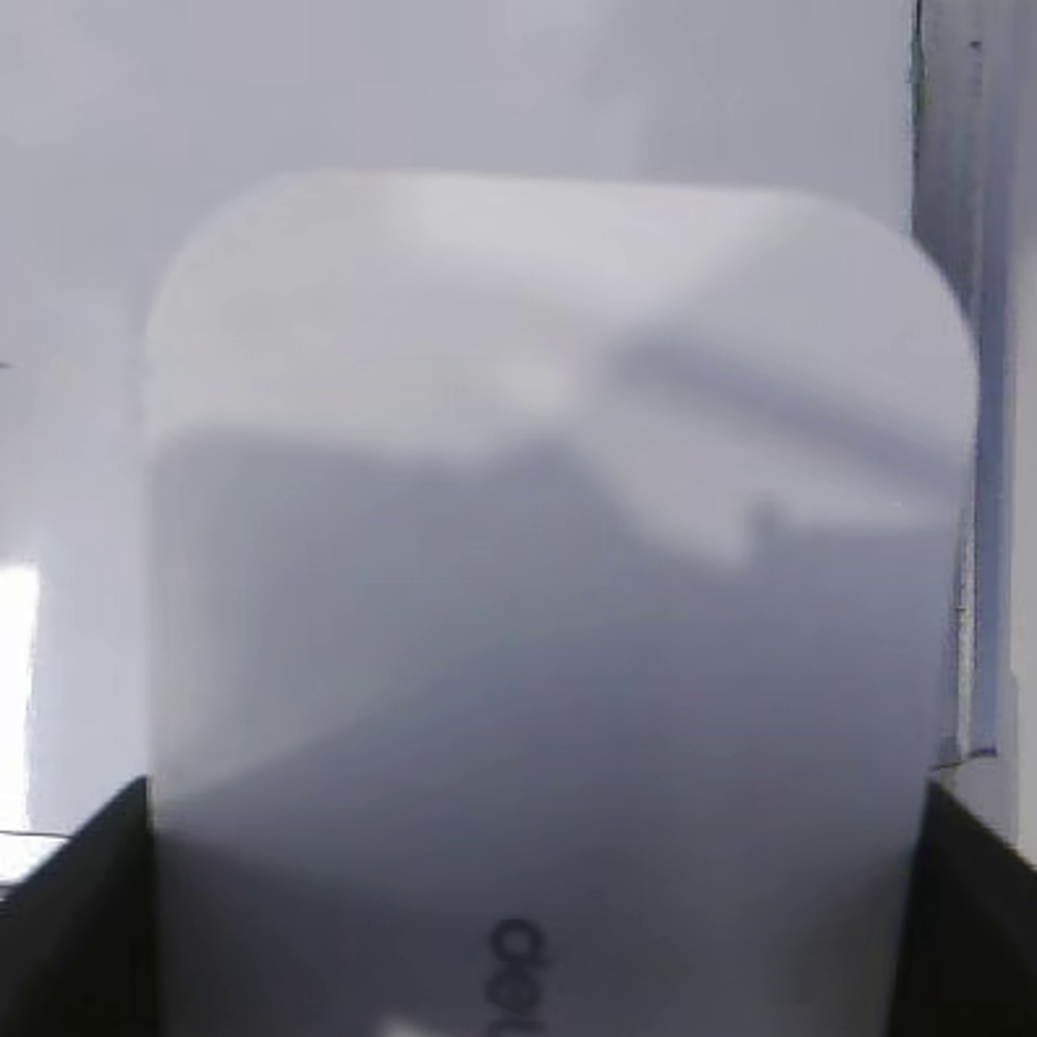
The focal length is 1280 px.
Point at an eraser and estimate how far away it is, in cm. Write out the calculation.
Location: (549, 654)
Edges: (155, 713), (939, 713)
Span in pixels = 939 - 155 = 784 px
Physical span ≈ 6.2 cm
Depth = focal length * physical span / span in pixels = 1280 * 6.2 / 784 = 10.1 cm
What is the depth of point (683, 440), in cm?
9.6
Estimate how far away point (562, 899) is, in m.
0.10
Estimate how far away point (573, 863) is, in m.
0.10
